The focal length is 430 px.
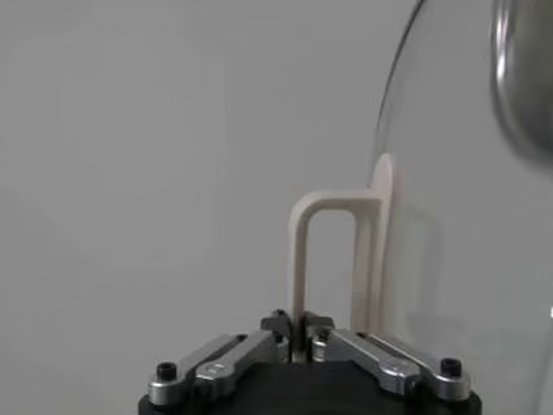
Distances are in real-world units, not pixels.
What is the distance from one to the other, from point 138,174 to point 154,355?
261 millimetres

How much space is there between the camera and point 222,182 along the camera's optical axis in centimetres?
56.4

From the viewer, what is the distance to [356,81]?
53.4 centimetres

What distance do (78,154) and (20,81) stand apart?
121mm

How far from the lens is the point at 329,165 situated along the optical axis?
551mm

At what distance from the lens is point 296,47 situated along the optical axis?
1.742 feet

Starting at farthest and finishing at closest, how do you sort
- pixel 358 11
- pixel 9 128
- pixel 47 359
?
pixel 47 359, pixel 9 128, pixel 358 11

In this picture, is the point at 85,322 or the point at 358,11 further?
the point at 85,322

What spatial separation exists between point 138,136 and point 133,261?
17.1 centimetres

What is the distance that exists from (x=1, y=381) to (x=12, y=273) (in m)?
0.18

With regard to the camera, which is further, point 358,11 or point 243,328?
point 243,328

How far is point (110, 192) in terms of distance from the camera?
22.51 inches

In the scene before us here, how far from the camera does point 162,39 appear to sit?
1.756 ft

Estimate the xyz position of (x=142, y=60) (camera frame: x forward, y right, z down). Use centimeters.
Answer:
(54.1, -16.8, -18.4)

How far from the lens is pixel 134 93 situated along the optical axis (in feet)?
1.80

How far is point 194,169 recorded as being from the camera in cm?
56.3

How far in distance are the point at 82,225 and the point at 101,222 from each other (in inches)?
1.03

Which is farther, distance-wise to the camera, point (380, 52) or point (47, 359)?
point (47, 359)

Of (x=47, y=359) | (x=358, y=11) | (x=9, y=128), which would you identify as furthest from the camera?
(x=47, y=359)

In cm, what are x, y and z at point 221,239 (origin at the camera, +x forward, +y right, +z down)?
(57.7, -7.5, 4.3)

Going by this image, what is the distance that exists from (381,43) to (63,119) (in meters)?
0.42

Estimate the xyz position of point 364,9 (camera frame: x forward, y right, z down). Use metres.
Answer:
(0.520, 0.105, -0.236)

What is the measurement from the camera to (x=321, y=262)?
0.57 m
